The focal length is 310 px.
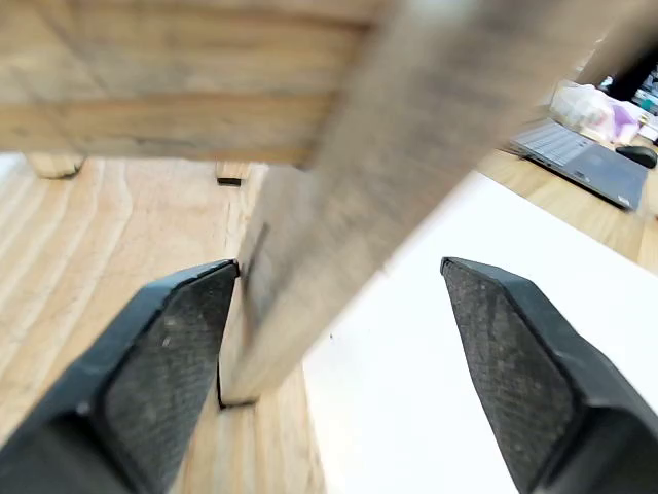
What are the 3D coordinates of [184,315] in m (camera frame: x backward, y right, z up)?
(-0.071, -0.034, -0.013)

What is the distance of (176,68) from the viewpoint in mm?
50

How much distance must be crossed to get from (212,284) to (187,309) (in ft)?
0.04

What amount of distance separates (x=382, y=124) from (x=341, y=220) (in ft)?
0.07

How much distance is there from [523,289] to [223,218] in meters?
0.19

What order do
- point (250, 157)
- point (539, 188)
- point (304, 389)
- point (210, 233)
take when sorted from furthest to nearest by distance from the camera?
point (539, 188) → point (210, 233) → point (304, 389) → point (250, 157)

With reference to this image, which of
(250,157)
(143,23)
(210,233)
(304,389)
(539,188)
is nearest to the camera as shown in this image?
(143,23)

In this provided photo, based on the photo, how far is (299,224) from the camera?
0.242ft

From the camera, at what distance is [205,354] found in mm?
81

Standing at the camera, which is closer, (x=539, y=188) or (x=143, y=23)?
(x=143, y=23)

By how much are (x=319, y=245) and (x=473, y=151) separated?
36 millimetres

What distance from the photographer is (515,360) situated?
64 millimetres

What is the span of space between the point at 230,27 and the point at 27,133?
0.130ft

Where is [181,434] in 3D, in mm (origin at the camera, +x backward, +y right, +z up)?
(-71, -35, -40)

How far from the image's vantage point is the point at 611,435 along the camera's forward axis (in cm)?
4.7

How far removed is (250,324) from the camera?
3.94 inches

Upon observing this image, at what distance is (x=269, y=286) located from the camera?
0.09 metres

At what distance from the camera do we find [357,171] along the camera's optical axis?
0.200 ft

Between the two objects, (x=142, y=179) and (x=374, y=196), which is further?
(x=142, y=179)

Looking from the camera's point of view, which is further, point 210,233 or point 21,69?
point 210,233

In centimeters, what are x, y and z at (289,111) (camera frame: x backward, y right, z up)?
(-5.9, -0.9, 2.7)

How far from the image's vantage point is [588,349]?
5.6 centimetres
